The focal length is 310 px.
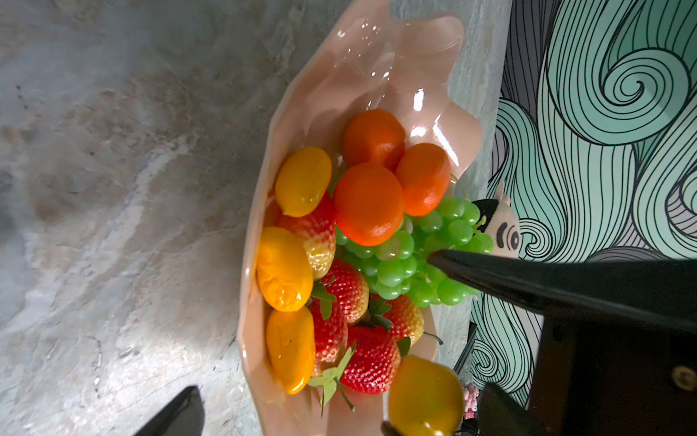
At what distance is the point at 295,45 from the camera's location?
176 millimetres

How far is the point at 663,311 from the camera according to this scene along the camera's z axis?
9.6 cm

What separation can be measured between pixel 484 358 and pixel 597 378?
2.573 ft

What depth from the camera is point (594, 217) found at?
59.4 centimetres

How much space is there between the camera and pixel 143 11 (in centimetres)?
11.6

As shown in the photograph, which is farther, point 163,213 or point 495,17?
point 495,17

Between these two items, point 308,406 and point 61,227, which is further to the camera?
point 308,406

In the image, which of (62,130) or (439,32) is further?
(439,32)

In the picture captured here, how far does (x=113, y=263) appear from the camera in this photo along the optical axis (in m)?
0.12

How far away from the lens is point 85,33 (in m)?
0.10

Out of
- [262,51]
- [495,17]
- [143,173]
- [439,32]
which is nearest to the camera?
[143,173]

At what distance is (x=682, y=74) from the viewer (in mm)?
481

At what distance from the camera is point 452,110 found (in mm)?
242

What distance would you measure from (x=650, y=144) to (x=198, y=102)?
0.68 meters

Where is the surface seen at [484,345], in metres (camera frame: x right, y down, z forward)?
(0.343, 0.304, 0.796)

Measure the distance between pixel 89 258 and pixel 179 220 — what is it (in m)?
0.04

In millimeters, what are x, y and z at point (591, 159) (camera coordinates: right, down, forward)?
(432, -98, 570)

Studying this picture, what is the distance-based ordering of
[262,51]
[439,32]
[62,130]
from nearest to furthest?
[62,130] → [262,51] → [439,32]

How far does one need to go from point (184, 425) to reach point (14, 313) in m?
0.07

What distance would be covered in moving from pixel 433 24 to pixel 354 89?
5.4 cm

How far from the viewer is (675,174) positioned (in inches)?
20.36

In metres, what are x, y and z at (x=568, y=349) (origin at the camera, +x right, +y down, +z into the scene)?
(0.092, 0.052, 0.133)

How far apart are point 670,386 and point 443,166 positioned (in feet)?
0.42
